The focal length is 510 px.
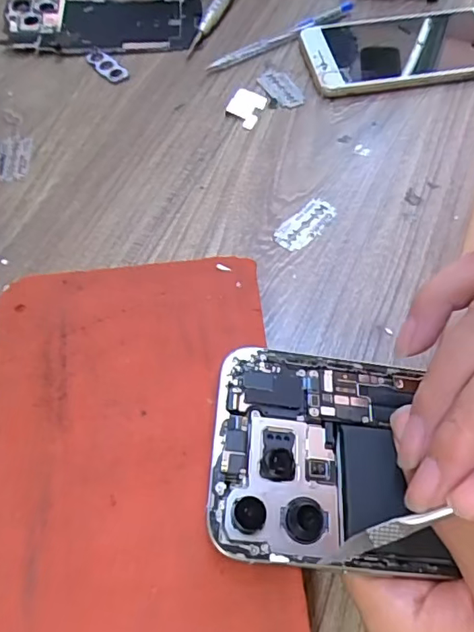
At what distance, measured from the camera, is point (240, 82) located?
14.63 inches

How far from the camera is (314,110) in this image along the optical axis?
1.161 ft

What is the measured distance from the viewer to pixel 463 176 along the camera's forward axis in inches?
12.31

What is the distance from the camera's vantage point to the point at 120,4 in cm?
43.8

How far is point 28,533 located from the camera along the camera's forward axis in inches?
7.02

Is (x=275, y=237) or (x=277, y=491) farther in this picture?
(x=275, y=237)

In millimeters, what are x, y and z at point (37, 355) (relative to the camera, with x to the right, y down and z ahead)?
(-82, 16, 214)

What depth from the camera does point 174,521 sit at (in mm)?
178

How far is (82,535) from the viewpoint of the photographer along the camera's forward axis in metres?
0.177

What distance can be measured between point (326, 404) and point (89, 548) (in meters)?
0.098

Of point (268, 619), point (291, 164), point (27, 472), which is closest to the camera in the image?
point (268, 619)

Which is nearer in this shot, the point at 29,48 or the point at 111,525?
the point at 111,525

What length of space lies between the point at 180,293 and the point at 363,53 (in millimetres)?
315

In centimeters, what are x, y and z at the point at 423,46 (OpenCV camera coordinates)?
(15.1, -21.8, 41.6)

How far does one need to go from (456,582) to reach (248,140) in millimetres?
277

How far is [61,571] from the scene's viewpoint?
0.171 meters

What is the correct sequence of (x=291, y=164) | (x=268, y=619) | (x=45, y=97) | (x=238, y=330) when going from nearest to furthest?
1. (x=268, y=619)
2. (x=238, y=330)
3. (x=291, y=164)
4. (x=45, y=97)

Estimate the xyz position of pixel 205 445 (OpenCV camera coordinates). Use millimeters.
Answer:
(-12, 48, 192)

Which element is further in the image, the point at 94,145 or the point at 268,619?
the point at 94,145

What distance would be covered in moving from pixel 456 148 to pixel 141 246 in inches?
8.21

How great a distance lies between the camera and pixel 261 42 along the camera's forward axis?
0.386 m

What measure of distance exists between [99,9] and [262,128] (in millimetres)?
205

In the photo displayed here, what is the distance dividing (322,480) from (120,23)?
1.305 feet
